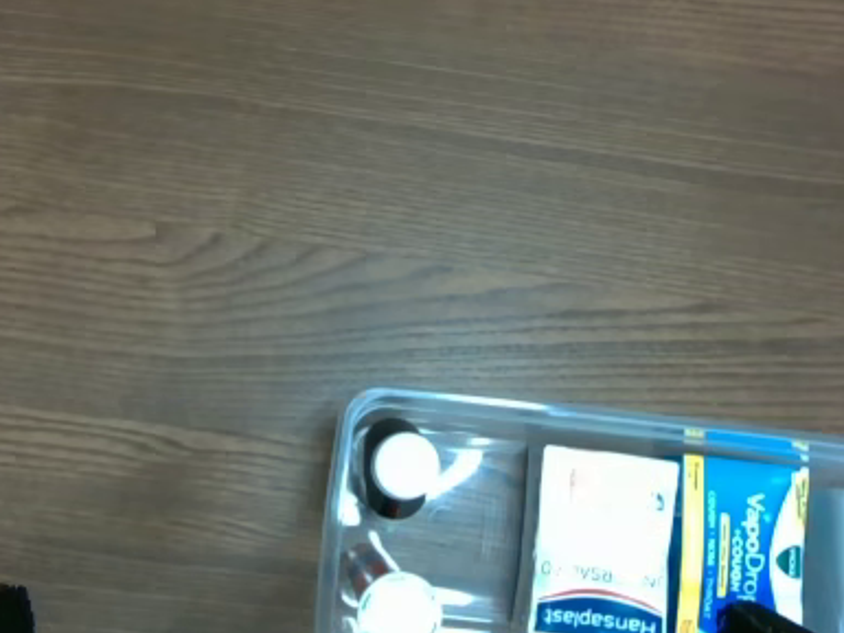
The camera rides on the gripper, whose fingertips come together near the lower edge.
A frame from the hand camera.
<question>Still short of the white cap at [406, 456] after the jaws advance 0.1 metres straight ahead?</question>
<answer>yes</answer>
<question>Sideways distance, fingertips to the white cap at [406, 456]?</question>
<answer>right 0.017 metres</answer>
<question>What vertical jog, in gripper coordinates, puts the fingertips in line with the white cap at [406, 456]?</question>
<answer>down 0.101 metres</answer>
